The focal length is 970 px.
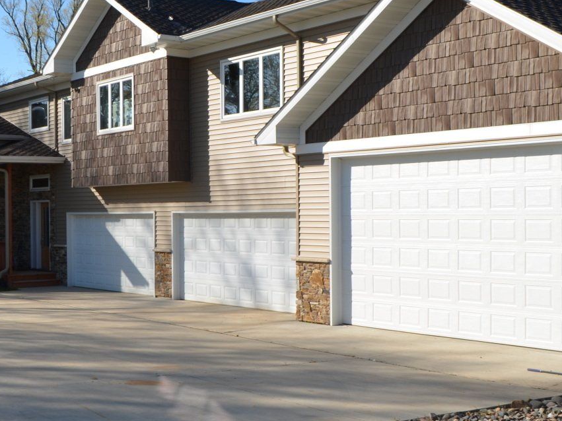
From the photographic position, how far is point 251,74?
18898 millimetres

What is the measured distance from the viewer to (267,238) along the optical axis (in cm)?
1857

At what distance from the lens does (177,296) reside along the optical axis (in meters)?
20.9

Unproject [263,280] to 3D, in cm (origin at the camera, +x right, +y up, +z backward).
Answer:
(-34, -135, -1862)

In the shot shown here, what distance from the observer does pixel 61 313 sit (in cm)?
1805

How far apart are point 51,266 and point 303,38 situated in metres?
11.2

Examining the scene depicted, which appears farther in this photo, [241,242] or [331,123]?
[241,242]

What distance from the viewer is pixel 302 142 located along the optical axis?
52.2ft

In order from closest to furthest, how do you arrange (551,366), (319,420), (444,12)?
(319,420) < (551,366) < (444,12)

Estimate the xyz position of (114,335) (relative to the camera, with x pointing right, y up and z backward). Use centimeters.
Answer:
(-255, -192, -1471)

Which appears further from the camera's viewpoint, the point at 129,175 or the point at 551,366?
the point at 129,175

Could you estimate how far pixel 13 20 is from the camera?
1731 inches

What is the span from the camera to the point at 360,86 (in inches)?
586

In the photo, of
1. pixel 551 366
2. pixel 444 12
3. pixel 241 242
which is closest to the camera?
pixel 551 366

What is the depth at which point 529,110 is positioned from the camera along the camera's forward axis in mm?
12433

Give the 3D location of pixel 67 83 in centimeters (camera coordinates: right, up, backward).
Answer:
(-549, 327, -2467)

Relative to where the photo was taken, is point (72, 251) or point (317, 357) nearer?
point (317, 357)

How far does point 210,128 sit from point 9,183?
7632 mm

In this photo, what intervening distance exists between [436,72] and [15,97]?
55.8ft

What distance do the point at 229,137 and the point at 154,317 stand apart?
13.4 feet

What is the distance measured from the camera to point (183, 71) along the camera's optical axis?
66.7 feet

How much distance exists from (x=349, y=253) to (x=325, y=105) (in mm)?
2389

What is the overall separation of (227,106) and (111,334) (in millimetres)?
6296
